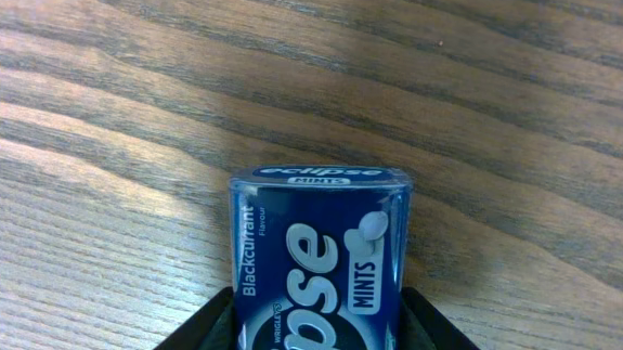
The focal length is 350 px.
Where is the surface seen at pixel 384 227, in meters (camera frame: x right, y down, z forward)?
(0.014, 0.010, 0.069)

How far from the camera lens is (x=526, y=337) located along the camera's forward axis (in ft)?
0.312

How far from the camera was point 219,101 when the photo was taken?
0.093 meters

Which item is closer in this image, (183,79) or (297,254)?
(297,254)

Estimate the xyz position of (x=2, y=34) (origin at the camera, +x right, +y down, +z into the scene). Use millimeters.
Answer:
(-84, -38, 97)

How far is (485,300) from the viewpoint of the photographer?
0.311 feet

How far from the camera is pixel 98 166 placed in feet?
0.327

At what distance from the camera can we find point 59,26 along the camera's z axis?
0.310ft

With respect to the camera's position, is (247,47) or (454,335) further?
(247,47)

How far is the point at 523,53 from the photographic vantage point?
0.276 feet

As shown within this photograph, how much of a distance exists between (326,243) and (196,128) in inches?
1.96

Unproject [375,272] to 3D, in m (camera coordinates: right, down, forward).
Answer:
(0.013, 0.020, 0.070)

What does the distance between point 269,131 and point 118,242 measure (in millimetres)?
56

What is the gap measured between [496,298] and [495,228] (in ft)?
0.066

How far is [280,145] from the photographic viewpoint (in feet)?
0.306

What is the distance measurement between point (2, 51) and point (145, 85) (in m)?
0.042

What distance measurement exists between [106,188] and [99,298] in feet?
0.116

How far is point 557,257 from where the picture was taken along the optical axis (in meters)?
0.091

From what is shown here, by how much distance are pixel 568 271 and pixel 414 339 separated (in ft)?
0.164

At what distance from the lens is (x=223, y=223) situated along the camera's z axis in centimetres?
9.9
